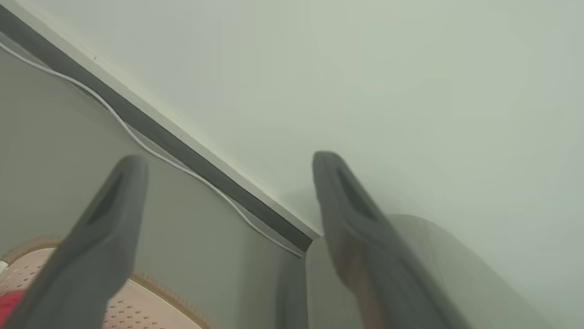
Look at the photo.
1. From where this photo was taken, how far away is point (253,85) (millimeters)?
It's about 717 millimeters away.
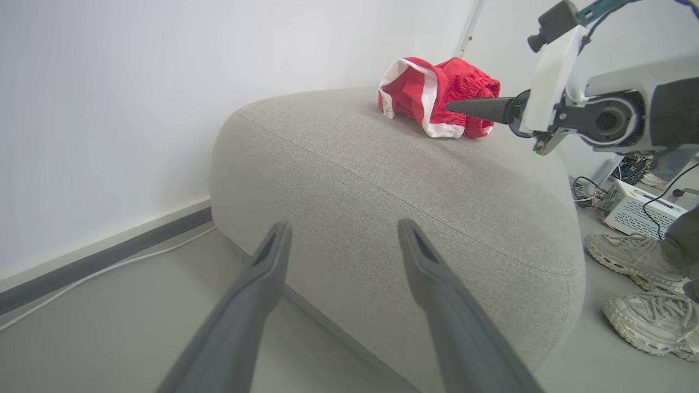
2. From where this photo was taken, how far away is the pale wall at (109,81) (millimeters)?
It's about 379 millimeters away.
